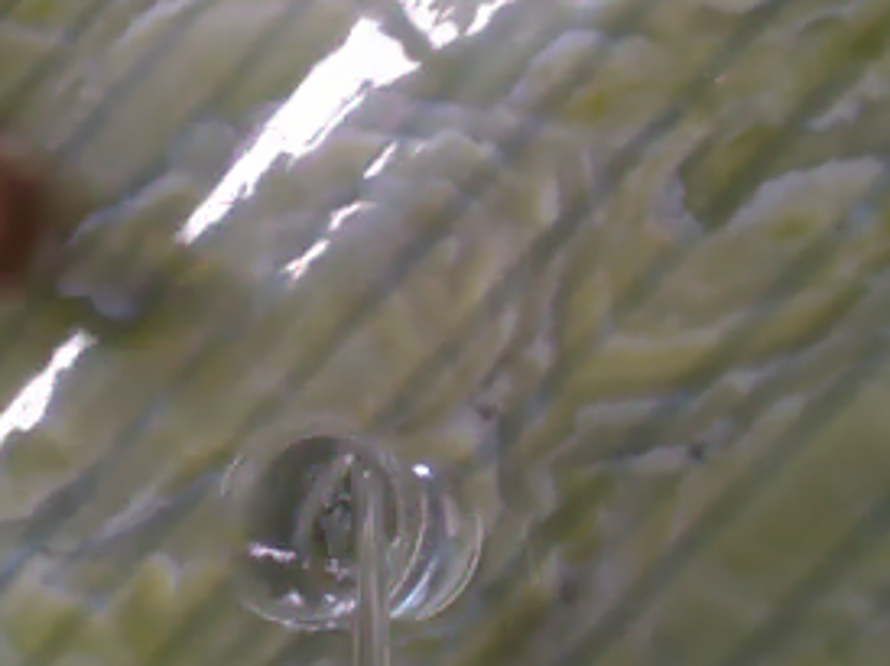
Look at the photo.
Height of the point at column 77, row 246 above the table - 0.0 centimeters
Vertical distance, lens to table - 53.6 centimeters
